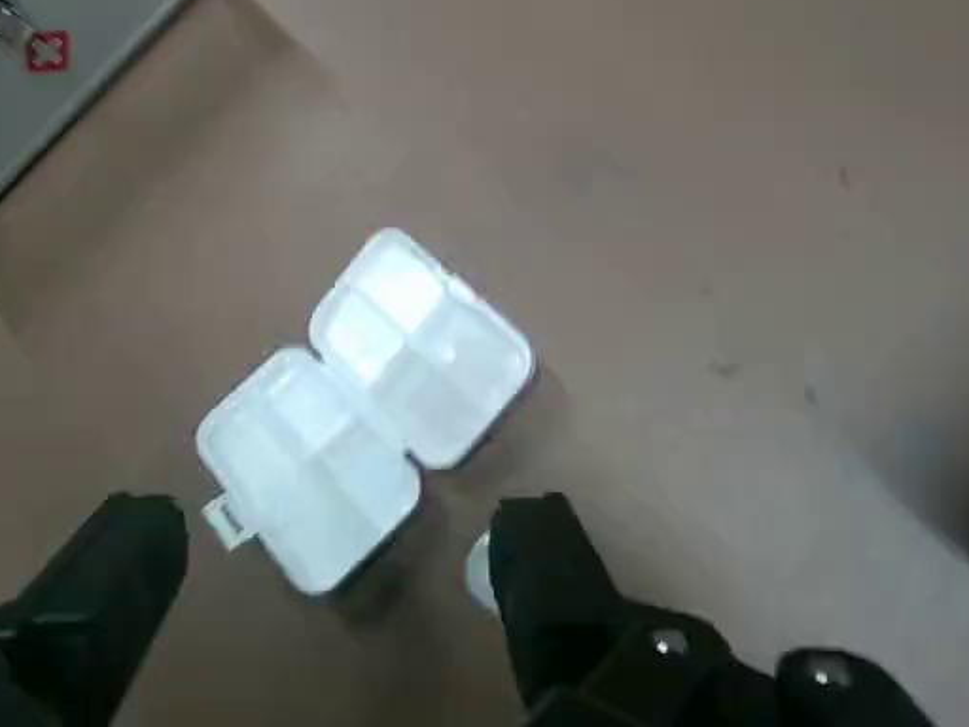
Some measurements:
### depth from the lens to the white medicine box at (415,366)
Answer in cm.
I'd say 35.2 cm.

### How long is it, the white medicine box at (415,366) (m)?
That's around 0.162 m.

